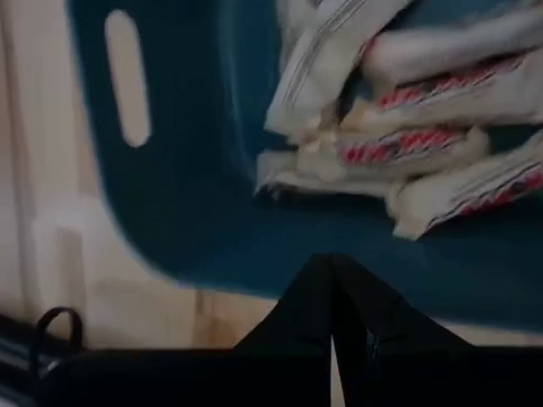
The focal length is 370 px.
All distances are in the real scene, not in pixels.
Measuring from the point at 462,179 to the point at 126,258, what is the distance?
211 mm

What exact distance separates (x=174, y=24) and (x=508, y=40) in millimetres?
133

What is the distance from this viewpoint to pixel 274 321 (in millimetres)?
66

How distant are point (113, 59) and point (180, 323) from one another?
171 mm

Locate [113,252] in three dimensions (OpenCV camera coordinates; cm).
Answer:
(-10.7, 3.4, 25.5)

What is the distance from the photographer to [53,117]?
23.9 centimetres

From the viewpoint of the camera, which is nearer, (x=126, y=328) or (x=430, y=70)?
(x=430, y=70)

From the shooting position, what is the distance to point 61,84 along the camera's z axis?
229 millimetres

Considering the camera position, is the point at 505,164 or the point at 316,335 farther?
the point at 505,164

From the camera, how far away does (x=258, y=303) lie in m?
0.224

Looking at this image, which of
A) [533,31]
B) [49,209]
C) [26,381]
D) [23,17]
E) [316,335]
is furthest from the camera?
[26,381]

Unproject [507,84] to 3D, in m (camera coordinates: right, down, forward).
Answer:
(0.089, -0.045, 0.134)

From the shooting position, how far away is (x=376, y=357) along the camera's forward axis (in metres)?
0.061

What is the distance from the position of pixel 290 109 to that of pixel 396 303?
10.9cm

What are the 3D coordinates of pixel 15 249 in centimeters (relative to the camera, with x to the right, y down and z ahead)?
(-19.7, 3.5, 29.0)

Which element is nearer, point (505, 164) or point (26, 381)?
point (505, 164)

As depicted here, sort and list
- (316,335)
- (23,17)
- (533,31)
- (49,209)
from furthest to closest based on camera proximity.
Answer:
(49,209), (23,17), (533,31), (316,335)

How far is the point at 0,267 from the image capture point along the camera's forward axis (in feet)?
0.997

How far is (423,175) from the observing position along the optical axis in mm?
150

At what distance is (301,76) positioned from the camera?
153mm

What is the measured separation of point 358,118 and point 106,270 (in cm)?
20.4

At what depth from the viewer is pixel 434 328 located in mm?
61
